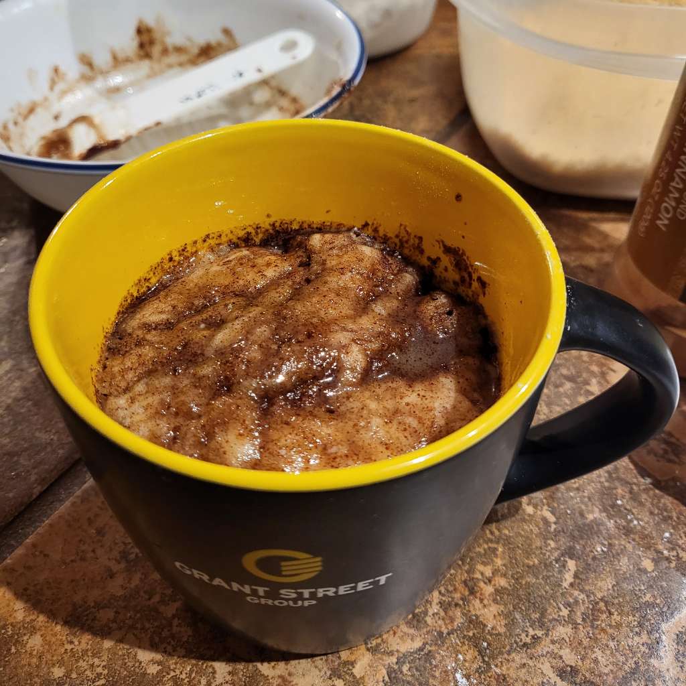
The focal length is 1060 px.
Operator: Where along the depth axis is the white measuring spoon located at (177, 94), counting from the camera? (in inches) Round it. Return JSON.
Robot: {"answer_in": 14}
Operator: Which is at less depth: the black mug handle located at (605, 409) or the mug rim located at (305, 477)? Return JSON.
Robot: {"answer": "mug rim"}
